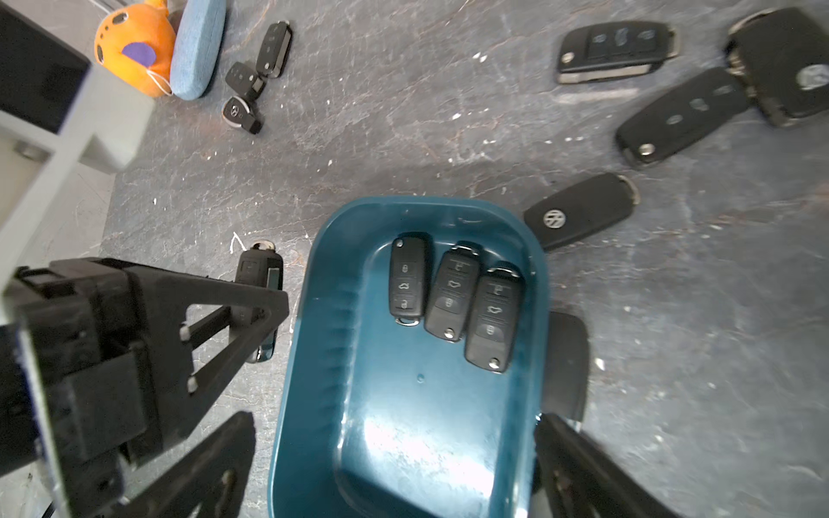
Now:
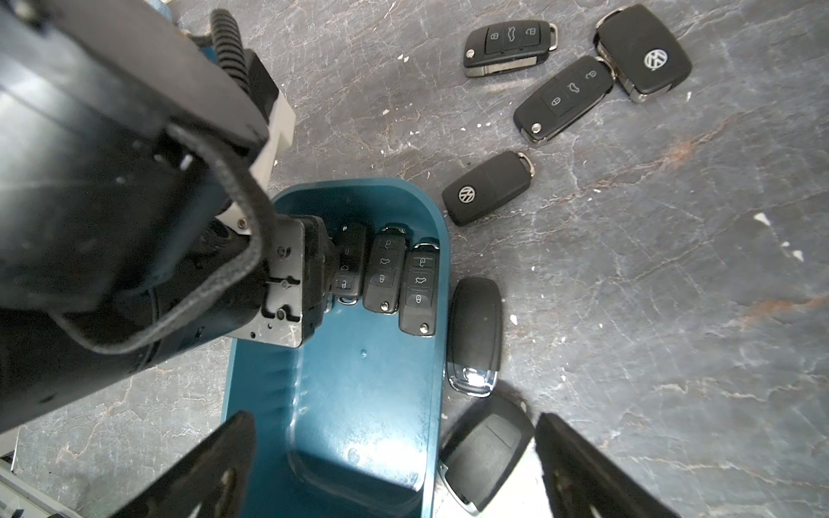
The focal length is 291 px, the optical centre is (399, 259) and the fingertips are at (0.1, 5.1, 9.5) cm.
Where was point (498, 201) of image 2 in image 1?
[592, 229]
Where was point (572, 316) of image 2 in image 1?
[674, 369]
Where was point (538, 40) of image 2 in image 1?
[654, 45]
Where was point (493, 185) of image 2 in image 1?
[587, 211]
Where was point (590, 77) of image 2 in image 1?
[721, 93]
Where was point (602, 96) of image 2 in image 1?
[732, 116]
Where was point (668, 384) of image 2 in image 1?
[798, 466]
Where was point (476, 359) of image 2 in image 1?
[556, 405]
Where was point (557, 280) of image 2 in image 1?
[657, 326]
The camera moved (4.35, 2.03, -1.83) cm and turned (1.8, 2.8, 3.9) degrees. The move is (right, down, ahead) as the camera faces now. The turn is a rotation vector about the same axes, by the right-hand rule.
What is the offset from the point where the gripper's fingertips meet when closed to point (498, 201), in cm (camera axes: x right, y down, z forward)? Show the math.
Match in image 1: (592, 229)
Lens distortion: small
With the camera's turn undone = (592, 229) rotated by (-1.8, -2.8, -3.9) degrees = (569, 227)
Disparity in x = 569 − 498 = 71 px
Pixels from centre = 569 − 399 = 170 px
Depth = (focal length × move right − pixels from centre × move ahead) / disparity = (291 × 4.35 − 170 × (-1.83)) / 71 = (1265.85 − (-311.1)) / 71 = 1576.95 / 71 = 22.2 cm
Right of the camera ≈ 7.6 cm
Down from the camera ≈ -4.2 cm
From the fingertips = (right, down, depth) − fingertips = (7.6, -4.2, 22.2) − (0.1, 5.1, 9.5) = (7.5, -9.3, 12.7) cm
Is that point where the fingertips would close? no
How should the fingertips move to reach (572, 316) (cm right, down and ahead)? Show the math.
Match in image 1: (674, 369)
Lens distortion: small
With the camera's turn undone = (674, 369) rotated by (-1.8, -2.8, -3.9) degrees = (658, 356)
Disparity in x = 658 − 572 = 86 px
Pixels from centre = 658 − 399 = 259 px
Depth = (focal length × move right − pixels from centre × move ahead) / disparity = (291 × 4.35 − 259 × (-1.83)) / 86 = (1265.85 − (-473.97)) / 86 = 1739.82 / 86 = 20.2 cm
Right of the camera ≈ 12.1 cm
Down from the camera ≈ 3.7 cm
From the fingertips = (right, down, depth) − fingertips = (12.1, 3.7, 20.2) − (0.1, 5.1, 9.5) = (12.0, -1.4, 10.7) cm
Is that point where the fingertips would close? no
